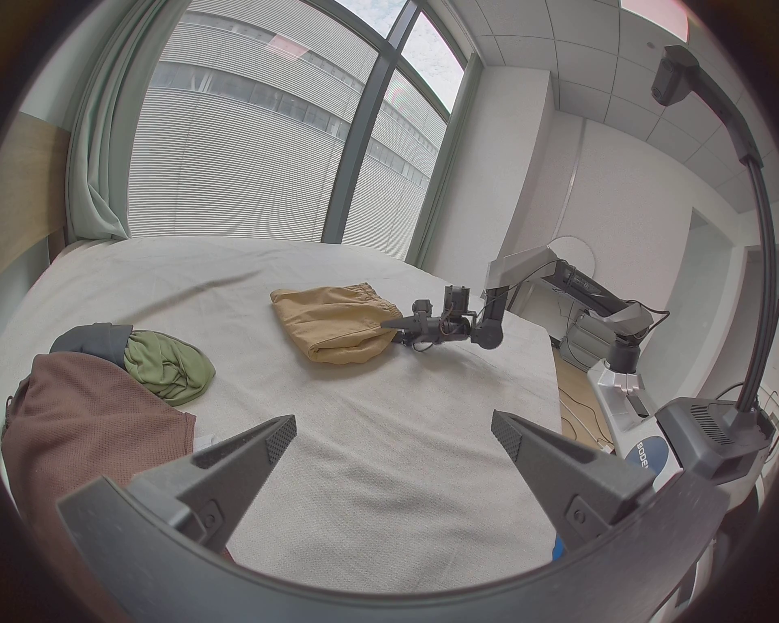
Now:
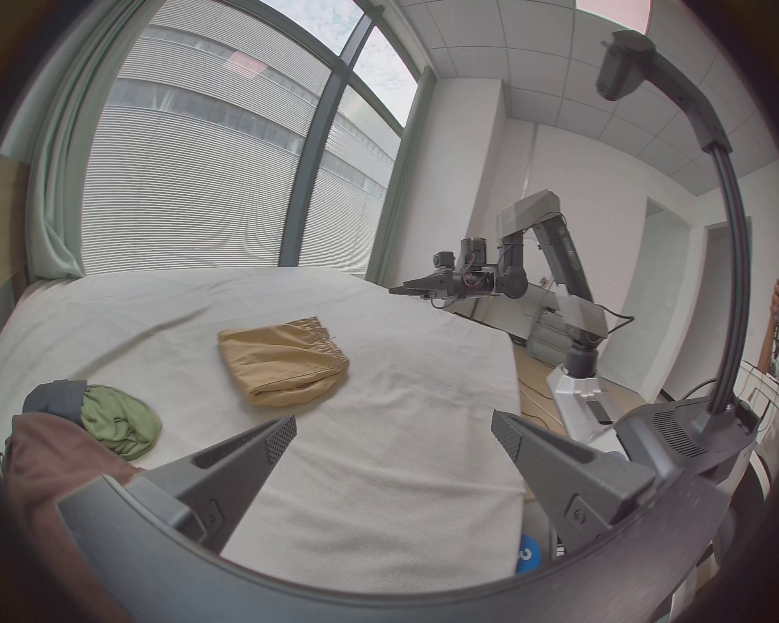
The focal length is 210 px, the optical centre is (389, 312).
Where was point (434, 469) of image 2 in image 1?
[485, 439]
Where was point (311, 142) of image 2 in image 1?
[357, 126]
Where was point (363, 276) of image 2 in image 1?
[403, 261]
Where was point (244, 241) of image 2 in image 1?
[289, 218]
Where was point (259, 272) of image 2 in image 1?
[305, 245]
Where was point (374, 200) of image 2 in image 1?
[415, 188]
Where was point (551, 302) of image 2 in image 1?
[589, 306]
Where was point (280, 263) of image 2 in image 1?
[323, 242]
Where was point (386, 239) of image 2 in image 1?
[427, 226]
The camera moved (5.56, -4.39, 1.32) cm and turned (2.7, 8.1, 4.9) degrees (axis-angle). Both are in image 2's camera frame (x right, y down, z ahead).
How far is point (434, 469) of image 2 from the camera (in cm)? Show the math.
Match in image 1: (485, 439)
Lens distortion: too large to triangulate
Depth by eye ≈ 27.2 cm
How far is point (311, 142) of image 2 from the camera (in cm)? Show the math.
Match in image 1: (357, 126)
Lens distortion: too large to triangulate
Depth by eye ≈ 118.1 cm
